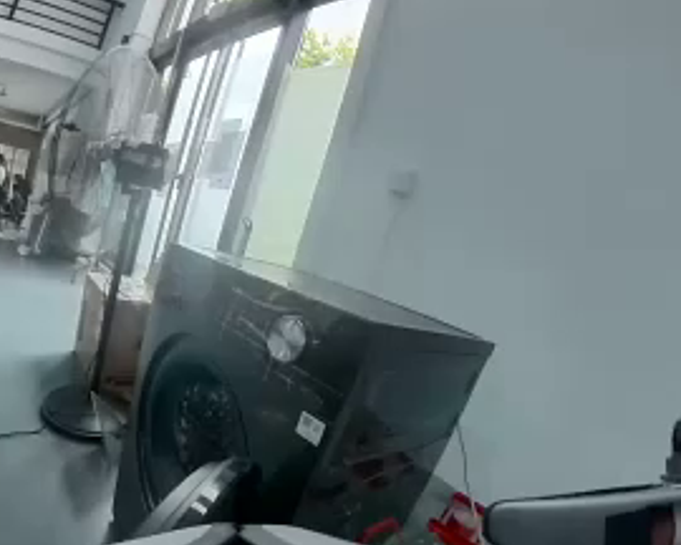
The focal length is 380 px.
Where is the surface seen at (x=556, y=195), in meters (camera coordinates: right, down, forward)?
(0.582, -0.215, 1.034)

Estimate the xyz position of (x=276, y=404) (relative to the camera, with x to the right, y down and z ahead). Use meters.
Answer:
(-0.081, 0.177, 0.485)

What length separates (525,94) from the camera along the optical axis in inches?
44.63

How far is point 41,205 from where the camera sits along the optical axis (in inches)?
131.06

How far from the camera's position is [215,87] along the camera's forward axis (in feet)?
9.165

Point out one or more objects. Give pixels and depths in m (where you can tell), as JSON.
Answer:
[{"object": "washing machine", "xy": [283, 412], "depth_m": 0.473}, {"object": "door", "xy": [192, 493]}]

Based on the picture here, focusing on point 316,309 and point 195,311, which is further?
point 195,311

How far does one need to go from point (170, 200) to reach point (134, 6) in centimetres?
295.2

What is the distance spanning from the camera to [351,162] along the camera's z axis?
1.481 metres

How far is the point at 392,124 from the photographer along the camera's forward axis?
1.406 m

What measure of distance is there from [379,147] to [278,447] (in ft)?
3.920

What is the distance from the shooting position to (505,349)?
102.2 cm

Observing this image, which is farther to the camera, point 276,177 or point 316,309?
point 276,177

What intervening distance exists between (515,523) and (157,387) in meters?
0.780

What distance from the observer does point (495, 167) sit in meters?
1.153

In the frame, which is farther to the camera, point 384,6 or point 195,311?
point 384,6

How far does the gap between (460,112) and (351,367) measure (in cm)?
109.9

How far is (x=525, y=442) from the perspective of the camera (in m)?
0.924
